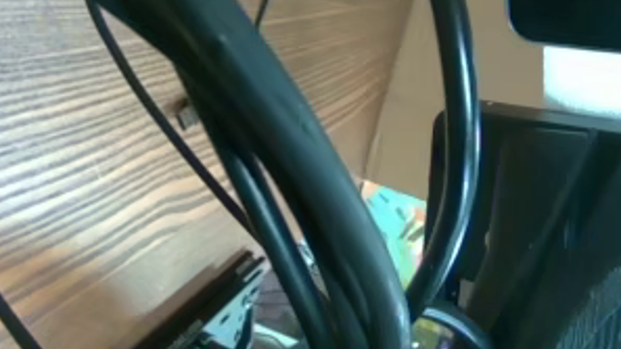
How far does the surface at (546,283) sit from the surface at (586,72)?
My estimate is 0.072 m.
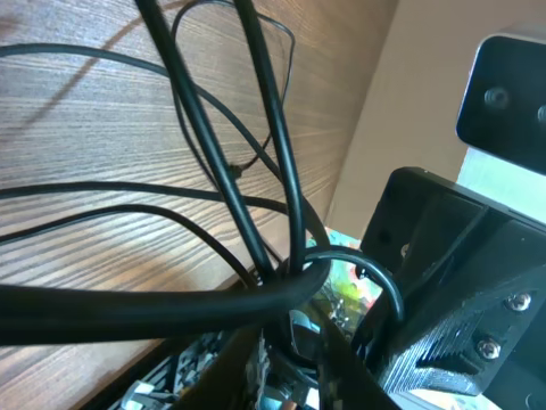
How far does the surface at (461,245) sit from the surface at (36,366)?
My estimate is 0.289 m.
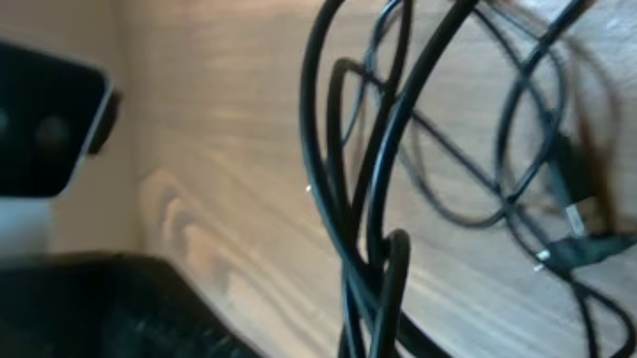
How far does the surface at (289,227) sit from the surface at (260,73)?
My estimate is 0.120 m.
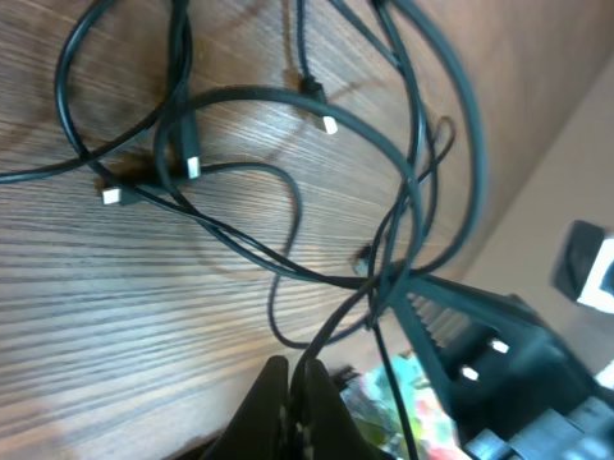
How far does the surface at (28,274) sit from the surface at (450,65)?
My estimate is 0.311 m.
